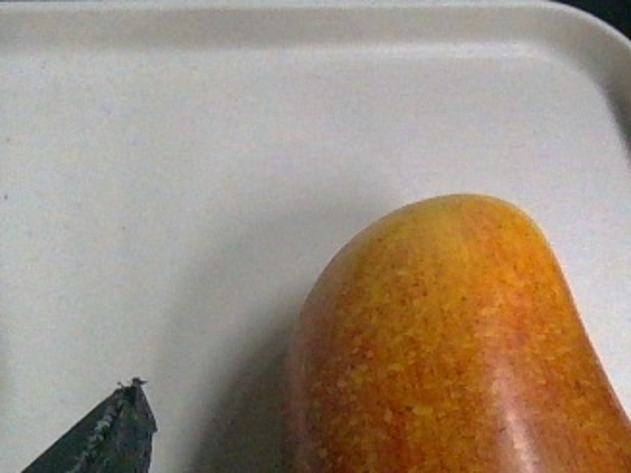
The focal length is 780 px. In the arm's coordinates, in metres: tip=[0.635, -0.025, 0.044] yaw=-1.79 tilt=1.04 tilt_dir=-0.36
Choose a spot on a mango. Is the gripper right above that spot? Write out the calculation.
Mango: at (483, 439)
Going straight down, the gripper lands at: (458, 423)
Error right in the image ≈ 0.003 m
Error up in the image ≈ -0.002 m
Image right, in the arm's axes = (cos(yaw), sin(yaw)) = (cos(-1.79), sin(-1.79)) = (-0.217, -0.976)
Image up, in the arm's axes = (-sin(yaw), cos(yaw)) = (0.976, -0.217)
Move = error right × image right + error up × image up = 0.003 × (-0.217, -0.976) + (-0.002) × (0.976, -0.217) = (-0.003, -0.002) m
Goal = tip + move = (0.635, -0.025) + (-0.003, -0.002) = (0.632, -0.027) m
Distance to move = √((-0.003)² + (-0.002)²) = 0.004 m
Lined up (within 0.02 m)? 0.004 < 0.02, so yes
